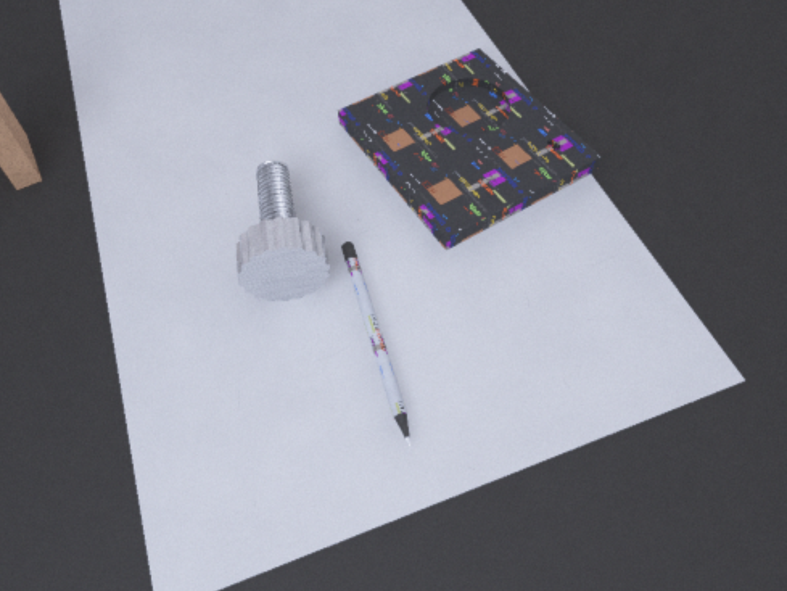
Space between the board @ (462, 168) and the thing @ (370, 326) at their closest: 43 mm
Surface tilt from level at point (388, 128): 0 deg
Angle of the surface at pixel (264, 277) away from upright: 0 deg
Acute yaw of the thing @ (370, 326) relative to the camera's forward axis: 13 deg
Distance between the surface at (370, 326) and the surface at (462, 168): 118 mm
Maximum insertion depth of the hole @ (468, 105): 6 mm
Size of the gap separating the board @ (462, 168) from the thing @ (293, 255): 55 mm
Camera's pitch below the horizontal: 57 deg
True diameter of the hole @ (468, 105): 54 mm
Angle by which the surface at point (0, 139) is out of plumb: 0 deg
